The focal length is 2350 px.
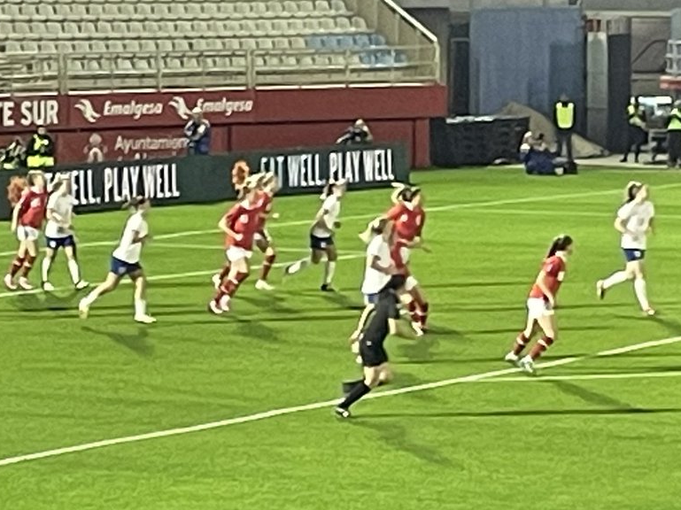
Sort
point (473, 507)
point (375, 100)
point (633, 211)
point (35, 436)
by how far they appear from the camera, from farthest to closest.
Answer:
1. point (375, 100)
2. point (633, 211)
3. point (35, 436)
4. point (473, 507)

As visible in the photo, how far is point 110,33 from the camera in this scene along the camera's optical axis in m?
54.9

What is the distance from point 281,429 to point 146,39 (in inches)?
1329

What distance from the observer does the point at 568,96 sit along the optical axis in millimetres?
63792

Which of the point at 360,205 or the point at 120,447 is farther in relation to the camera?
the point at 360,205

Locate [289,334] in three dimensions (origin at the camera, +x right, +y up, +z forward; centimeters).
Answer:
(-64, -99, 2941)

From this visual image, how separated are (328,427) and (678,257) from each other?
16.7 m

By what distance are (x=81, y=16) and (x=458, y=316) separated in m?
26.1

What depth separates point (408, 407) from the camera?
23.6 meters

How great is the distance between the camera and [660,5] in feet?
242

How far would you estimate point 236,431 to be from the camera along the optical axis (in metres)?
22.4

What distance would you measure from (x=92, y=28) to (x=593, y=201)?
521 inches

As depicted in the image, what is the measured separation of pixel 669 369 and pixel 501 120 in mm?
35049

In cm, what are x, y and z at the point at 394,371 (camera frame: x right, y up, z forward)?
(60, -129, 2613)

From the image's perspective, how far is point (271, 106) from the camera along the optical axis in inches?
2145

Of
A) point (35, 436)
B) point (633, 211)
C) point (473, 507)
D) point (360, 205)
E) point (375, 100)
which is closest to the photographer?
point (473, 507)

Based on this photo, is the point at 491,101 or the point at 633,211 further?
the point at 491,101

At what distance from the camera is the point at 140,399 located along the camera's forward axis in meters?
24.3

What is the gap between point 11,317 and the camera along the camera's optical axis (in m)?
31.1

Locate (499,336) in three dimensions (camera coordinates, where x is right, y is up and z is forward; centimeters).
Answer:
(196, -100, 2904)

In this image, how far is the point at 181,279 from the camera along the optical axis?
3545 centimetres

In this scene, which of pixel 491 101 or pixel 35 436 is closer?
pixel 35 436

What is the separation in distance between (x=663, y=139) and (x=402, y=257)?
36.1 meters
